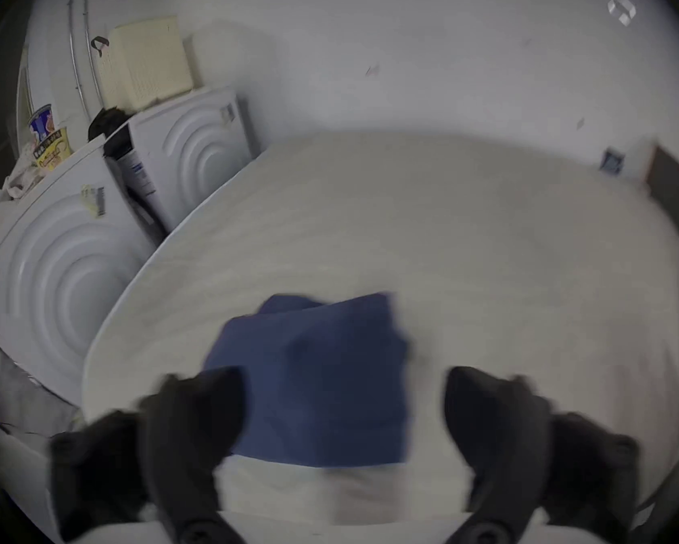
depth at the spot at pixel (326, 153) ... 0.73m
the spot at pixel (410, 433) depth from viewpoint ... 0.19m
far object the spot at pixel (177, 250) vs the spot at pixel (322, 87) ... the spot at pixel (322, 87)
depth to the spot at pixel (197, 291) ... 0.35m
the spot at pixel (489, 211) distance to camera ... 0.42m
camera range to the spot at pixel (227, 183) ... 0.65m
